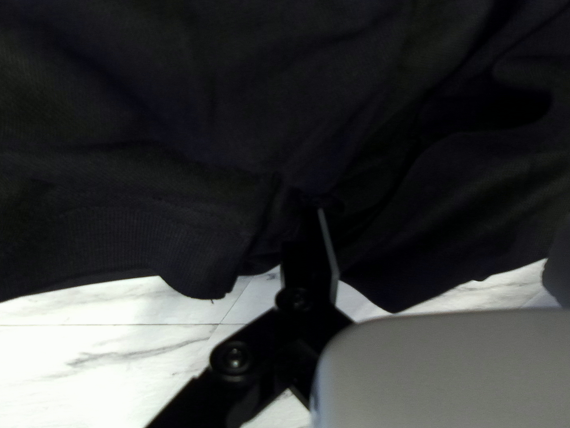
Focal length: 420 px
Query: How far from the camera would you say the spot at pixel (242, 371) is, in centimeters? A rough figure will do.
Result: 9 cm
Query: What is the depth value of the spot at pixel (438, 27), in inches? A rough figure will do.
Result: 5 in
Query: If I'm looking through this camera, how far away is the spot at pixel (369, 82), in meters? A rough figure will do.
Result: 0.10 m
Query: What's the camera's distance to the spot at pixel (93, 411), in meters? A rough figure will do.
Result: 0.24 m
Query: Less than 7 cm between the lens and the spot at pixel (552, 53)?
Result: no
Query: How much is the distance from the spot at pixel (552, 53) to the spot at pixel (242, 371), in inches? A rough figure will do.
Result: 5 in
